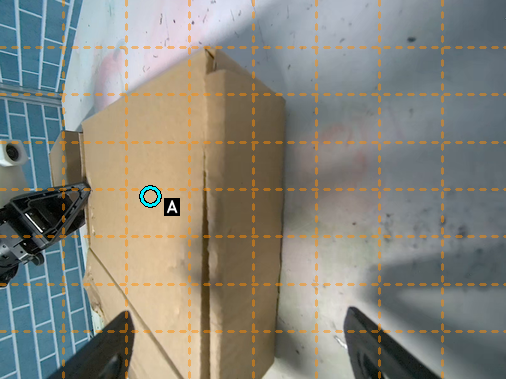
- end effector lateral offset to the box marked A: Left: 5.4 cm.
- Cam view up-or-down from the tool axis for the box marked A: Up.
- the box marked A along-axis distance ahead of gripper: 6.5 cm.
